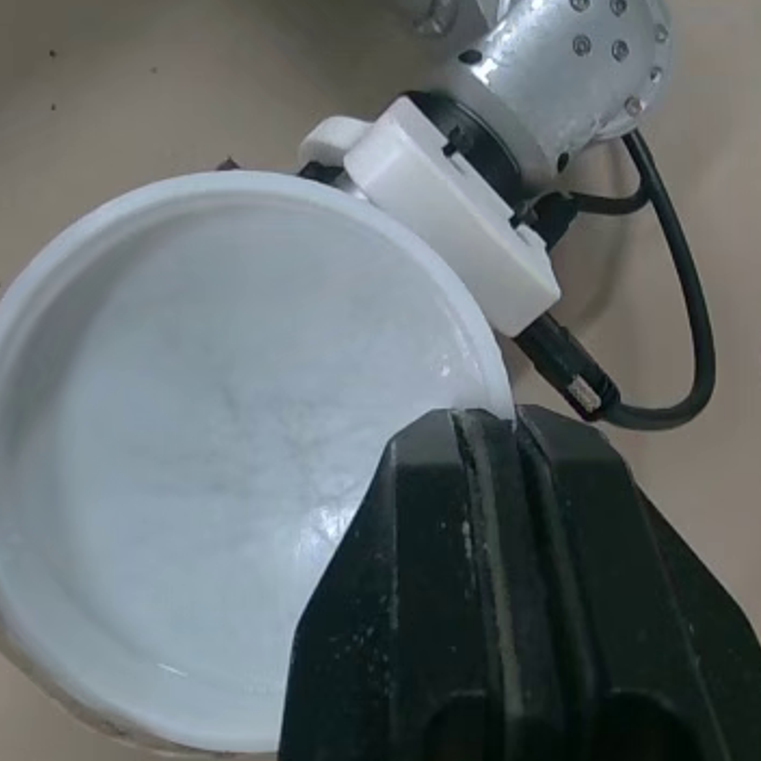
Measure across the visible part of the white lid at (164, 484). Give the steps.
Actual size: about 6.4 cm
Edges: (36, 666), (364, 204)
Apparent size = sqrt((364 - 36)^2 + (666 - 204)^2) = 567 px
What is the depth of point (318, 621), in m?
0.064
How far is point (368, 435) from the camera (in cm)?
10.9
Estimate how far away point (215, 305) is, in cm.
10.6
